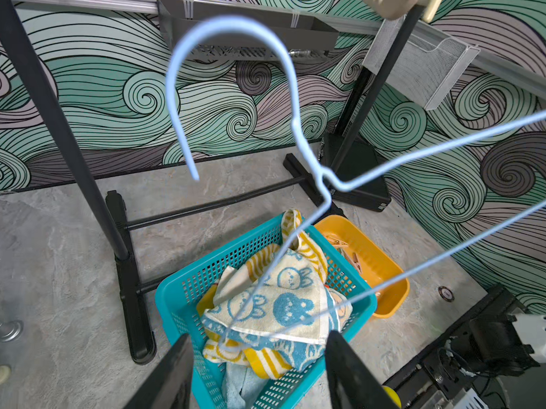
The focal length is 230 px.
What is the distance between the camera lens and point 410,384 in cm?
46.9

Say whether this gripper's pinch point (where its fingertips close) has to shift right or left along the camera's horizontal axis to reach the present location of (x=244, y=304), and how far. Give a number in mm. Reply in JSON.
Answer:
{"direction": "left", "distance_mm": 44}

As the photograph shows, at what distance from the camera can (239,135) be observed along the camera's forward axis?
82.3 centimetres

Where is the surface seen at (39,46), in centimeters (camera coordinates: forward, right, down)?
(43.9, -47.1, -29.9)

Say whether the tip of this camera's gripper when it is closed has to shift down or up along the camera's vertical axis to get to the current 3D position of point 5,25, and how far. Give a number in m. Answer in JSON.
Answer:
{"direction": "up", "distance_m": 0.200}

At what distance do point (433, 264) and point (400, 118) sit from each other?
0.47 metres

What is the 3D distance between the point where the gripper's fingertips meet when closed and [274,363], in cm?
33.6

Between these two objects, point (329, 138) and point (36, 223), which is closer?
point (36, 223)

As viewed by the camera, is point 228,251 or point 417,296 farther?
point 417,296

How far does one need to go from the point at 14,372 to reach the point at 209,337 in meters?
0.31

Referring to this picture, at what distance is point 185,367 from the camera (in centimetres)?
7.9

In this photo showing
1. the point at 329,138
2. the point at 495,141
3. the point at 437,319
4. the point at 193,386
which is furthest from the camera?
the point at 329,138

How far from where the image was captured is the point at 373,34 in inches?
30.71

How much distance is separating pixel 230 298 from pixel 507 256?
79.2 cm

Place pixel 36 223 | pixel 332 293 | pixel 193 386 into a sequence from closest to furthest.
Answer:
pixel 193 386 → pixel 332 293 → pixel 36 223

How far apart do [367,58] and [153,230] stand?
0.84 m

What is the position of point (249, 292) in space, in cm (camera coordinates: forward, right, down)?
(39.5, -4.3, 14.4)

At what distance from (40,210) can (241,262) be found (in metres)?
0.51

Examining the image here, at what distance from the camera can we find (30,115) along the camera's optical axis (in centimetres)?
49.4

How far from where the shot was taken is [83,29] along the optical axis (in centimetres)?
45.7

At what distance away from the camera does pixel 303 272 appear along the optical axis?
0.42m

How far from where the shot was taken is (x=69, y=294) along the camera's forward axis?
0.43 metres

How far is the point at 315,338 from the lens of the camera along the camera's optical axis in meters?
0.35

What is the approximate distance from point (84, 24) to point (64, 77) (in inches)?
4.60

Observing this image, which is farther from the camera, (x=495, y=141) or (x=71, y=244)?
(x=495, y=141)

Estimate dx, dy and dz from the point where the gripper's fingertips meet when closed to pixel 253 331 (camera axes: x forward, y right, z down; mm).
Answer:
(266, -27, 137)

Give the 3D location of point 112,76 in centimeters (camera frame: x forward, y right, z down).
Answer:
(53.2, -38.6, -28.6)
